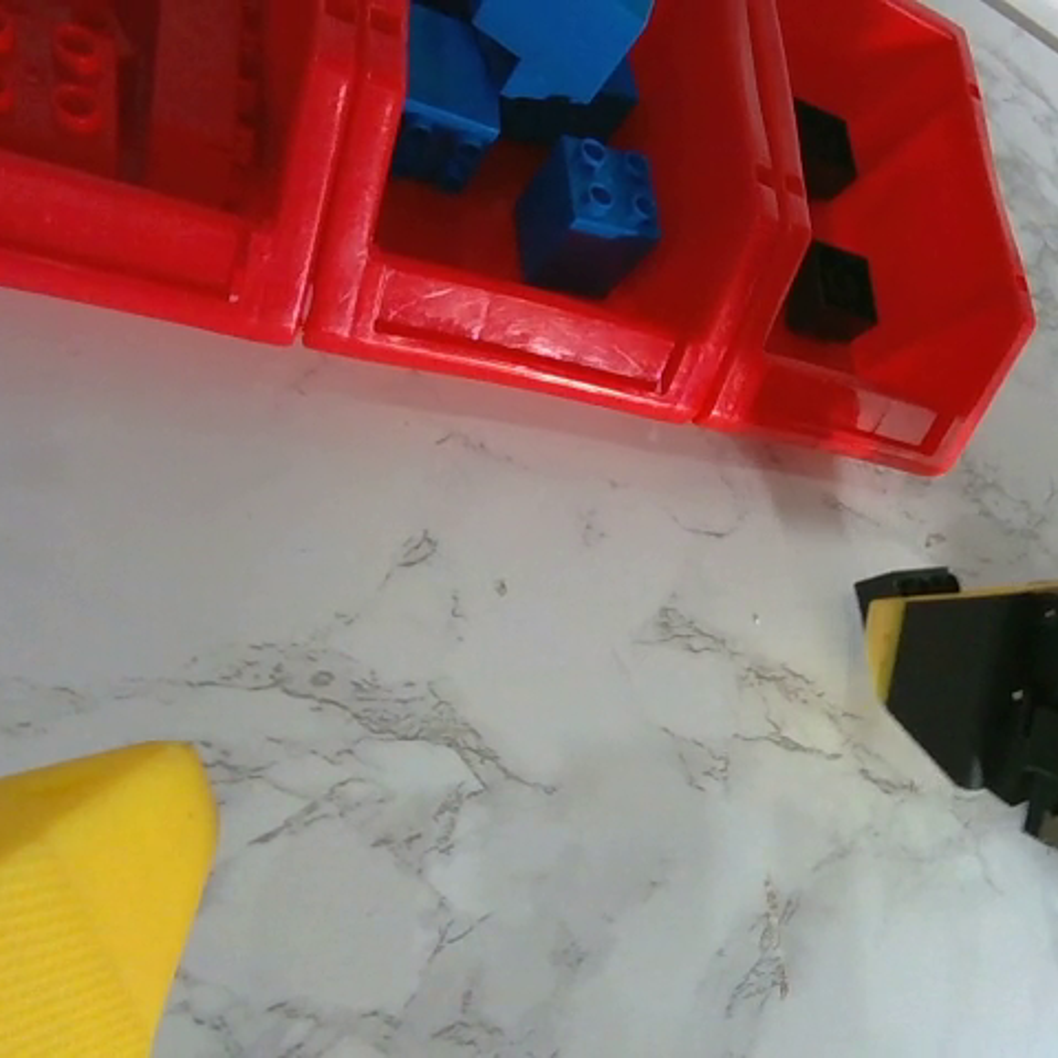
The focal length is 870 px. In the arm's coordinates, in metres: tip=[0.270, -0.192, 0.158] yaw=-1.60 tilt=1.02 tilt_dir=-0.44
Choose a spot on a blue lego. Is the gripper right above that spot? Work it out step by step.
Blue lego: pixel (587, 210)
Going straight down, the gripper lands at: (318, 829)
Gap right in the picture ~ 0.043 m
Gap up in the picture ~ 0.178 m
Picture right, in the arm's axes = (cos(yaw), sin(yaw)) = (cos(-1.60), sin(-1.60)) = (-0.029, -1.000)
Picture up, in the arm's axes = (-sin(yaw), cos(yaw)) = (1.000, -0.029)
Move = gap right * picture right + gap up * picture up = 0.043 * (-0.029, -1.000) + 0.178 * (1.000, -0.029) = (0.177, -0.048) m
New position = tip + move = (0.270, -0.192) + (0.177, -0.048) = (0.447, -0.240) m
Distance to move = sqrt(0.177**2 + (-0.048)**2) = 0.183 m
Lined up (within 0.02 m)? 0.183 >= 0.02, so no
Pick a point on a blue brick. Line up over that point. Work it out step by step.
Blue brick: pixel (567, 45)
Going straight down, the gripper lands at: (318, 829)
Gap right in the picture ~ 0.019 m
Gap up in the picture ~ 0.203 m
Picture right, in the arm's axes = (cos(yaw), sin(yaw)) = (cos(-1.60), sin(-1.60)) = (-0.029, -1.000)
Picture up, in the arm's axes = (-sin(yaw), cos(yaw)) = (1.000, -0.029)
Move = gap right * picture right + gap up * picture up = 0.019 * (-0.029, -1.000) + 0.203 * (1.000, -0.029) = (0.202, -0.025) m
New position = tip + move = (0.270, -0.192) + (0.202, -0.025) = (0.472, -0.217) m
Distance to move = sqrt(0.202**2 + (-0.025)**2) = 0.204 m
Lined up before the move (within 0.02 m)? 0.204 >= 0.02, so no
